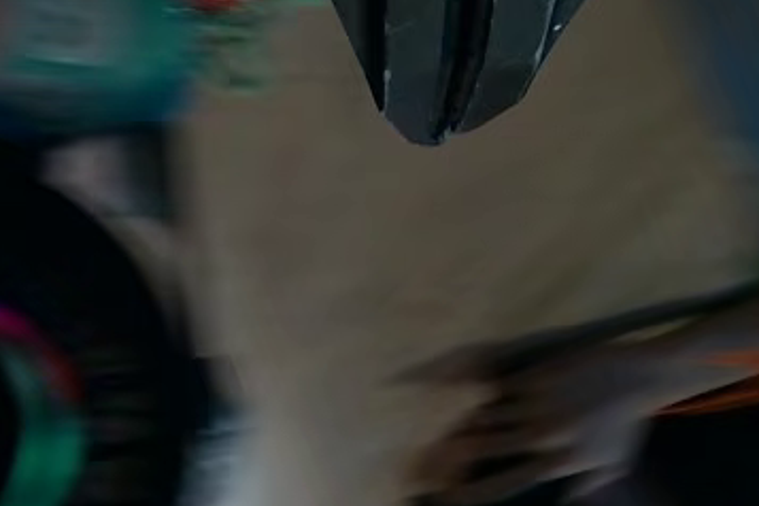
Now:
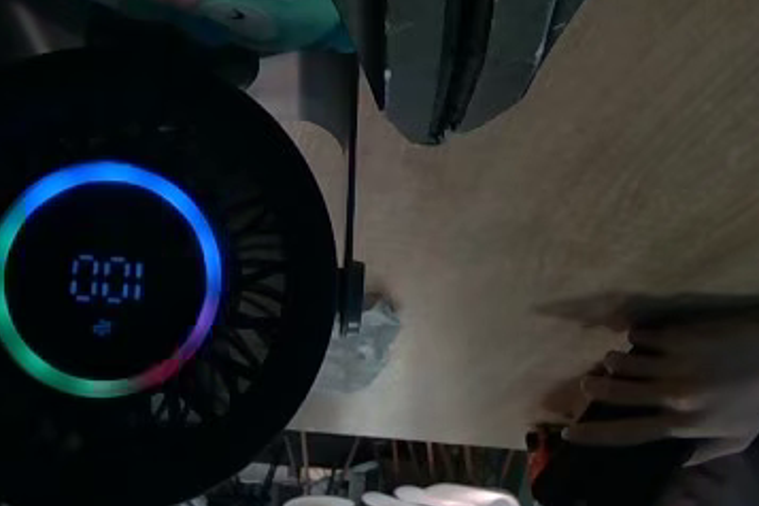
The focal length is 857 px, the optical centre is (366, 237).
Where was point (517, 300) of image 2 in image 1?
[372, 374]
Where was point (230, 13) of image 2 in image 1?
[29, 90]
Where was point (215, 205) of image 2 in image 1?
[50, 324]
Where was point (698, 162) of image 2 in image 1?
[533, 194]
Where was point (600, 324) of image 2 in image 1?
[453, 382]
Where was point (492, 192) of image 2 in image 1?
[334, 262]
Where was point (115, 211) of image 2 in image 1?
out of view
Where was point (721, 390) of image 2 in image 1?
[588, 420]
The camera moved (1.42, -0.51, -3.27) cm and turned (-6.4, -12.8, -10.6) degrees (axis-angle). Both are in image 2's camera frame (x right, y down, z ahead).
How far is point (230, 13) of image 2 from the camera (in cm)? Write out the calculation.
Match in image 1: (29, 90)
Lens distortion: small
With the camera's turn undone = (29, 90) rotated by (6.4, 12.8, 10.6) degrees = (268, -41)
Shift in y = -41 - 13 = -54 px
Pixels from centre = -41 - 237 = -278 px
Depth = (focal length * move down - pixels from centre * move ahead) / shift = (857 * (-0.51) - (-278) * (-3.27)) / (-54) = (-437.07 - 909.06) / (-54) = -1346.13 / (-54) = 24.9 cm
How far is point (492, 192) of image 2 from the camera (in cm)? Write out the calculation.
Match in image 1: (334, 262)
Lens distortion: small
With the camera's turn undone = (334, 262) rotated by (6.4, 12.8, 10.6) degrees = (531, 177)
Shift in x = 531 - 492 = 39 px
Pixels from centre = 531 - 366 = 165 px
Depth = (focal length * move right - pixels from centre * move ahead) / shift = (857 * 1.42 - 165 * (-3.27)) / 39 = (1216.94 - (-539.55)) / 39 = 1756.49 / 39 = 45.0 cm
